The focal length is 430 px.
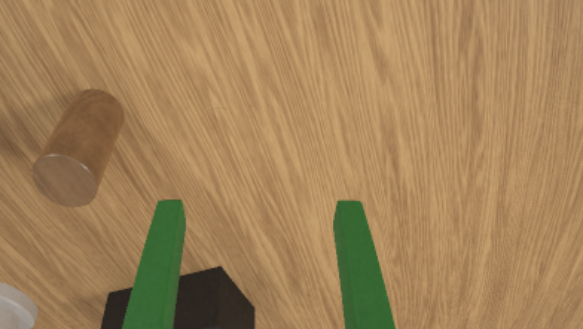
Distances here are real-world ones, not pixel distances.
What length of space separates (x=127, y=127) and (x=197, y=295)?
178 millimetres

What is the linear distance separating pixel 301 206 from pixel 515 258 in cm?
27.3

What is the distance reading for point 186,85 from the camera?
0.902ft

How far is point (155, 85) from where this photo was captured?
0.272 metres

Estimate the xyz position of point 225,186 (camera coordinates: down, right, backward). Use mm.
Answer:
(18, -53, -335)

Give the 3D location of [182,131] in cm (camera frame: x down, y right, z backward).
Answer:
(-2.4, -7.8, -29.8)

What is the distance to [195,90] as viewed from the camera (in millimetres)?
278

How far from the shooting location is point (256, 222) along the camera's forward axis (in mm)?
364

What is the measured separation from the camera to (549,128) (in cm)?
32.1

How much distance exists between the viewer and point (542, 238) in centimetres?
42.0

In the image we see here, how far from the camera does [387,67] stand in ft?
0.913

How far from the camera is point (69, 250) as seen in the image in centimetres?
37.4

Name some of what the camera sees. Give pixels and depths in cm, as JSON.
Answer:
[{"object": "cylinder", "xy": [79, 149], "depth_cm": 22.1}, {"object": "box", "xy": [200, 323], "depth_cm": 35.5}]

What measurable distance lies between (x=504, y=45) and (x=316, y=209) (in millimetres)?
200

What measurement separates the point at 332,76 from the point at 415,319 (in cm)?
36.1
